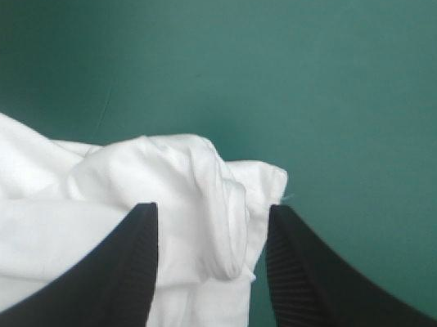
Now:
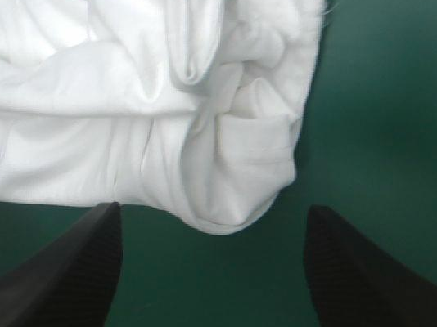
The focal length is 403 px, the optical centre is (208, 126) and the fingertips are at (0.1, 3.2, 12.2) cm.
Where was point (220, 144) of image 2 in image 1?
[197, 305]
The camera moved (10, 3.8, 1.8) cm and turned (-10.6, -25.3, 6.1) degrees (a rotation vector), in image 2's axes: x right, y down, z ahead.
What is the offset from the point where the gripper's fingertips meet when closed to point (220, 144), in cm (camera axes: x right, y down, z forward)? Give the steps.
Match in image 1: (197, 305)
Lens distortion: small
Corrected for the turn = (197, 305) rotated by (10.6, 25.3, -6.1) degrees = (397, 224)
Shift in x = 397 − 220 = 177 px
Pixels from centre = 397 − 208 = 189 px
Depth = (focal length × move right − pixels from centre × move ahead) / shift = (403 × 10 − 189 × 1.8) / 177 = (4030 − 340.2) / 177 = 3689.8 / 177 = 20.8 cm
Right of the camera = (x − centre x) × depth / focal length = (220 − 208) × 20.8 / 403 = 0.6 cm
Down from the camera = (y − centre y) × depth / focal length = (144 − 126) × 20.8 / 403 = 0.9 cm
From the fingertips = (right, down, depth) − fingertips = (0.6, 0.9, 20.8) − (0.1, 3.2, 12.2) = (0.5, -2.3, 8.6) cm
Would the fingertips close on that exact spot? no
